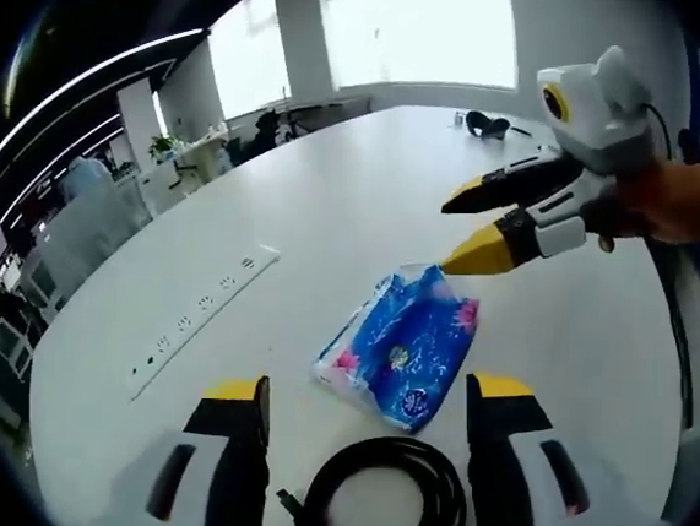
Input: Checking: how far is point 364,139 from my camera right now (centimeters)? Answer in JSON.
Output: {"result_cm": 80.1}
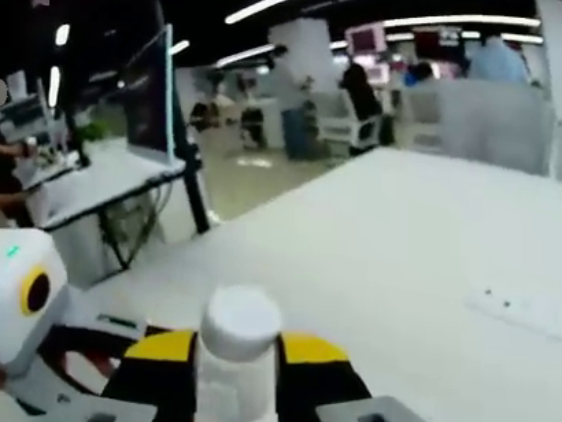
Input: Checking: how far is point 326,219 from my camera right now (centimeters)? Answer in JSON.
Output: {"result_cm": 54.2}
